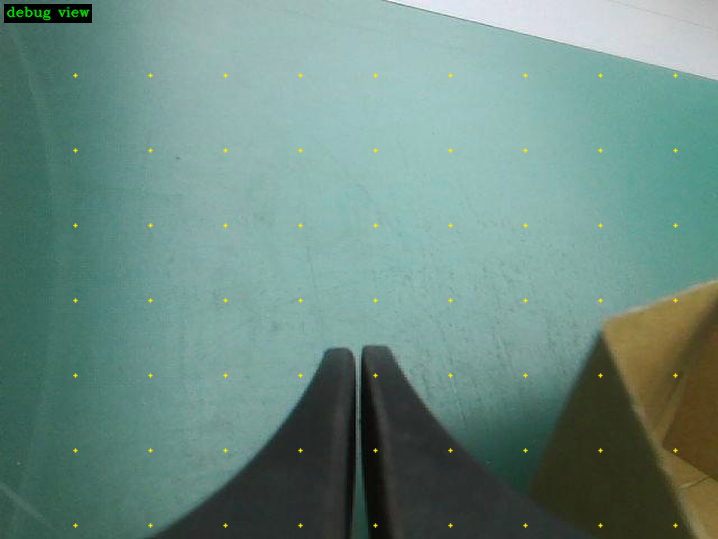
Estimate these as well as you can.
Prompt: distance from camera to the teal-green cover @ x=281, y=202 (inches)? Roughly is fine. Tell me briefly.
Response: Maybe 17 inches.

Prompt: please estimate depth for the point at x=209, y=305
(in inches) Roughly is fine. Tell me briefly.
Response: Roughly 14 inches.

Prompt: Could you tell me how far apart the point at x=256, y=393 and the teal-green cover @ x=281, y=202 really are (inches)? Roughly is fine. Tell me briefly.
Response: Approximately 6 inches.

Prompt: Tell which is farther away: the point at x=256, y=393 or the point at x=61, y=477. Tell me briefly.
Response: The more distant is the point at x=256, y=393.

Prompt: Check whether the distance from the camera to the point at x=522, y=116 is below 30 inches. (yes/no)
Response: yes

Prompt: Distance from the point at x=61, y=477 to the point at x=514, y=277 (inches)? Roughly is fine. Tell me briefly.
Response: Best guess: 14 inches.

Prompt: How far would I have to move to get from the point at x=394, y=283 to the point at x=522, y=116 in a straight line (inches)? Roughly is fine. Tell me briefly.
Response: About 11 inches, straight-line.

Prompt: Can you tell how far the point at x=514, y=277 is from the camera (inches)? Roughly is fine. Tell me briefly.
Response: Roughly 18 inches.

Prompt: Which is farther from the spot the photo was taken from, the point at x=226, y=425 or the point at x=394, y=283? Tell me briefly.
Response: The point at x=394, y=283 is the more distant one.

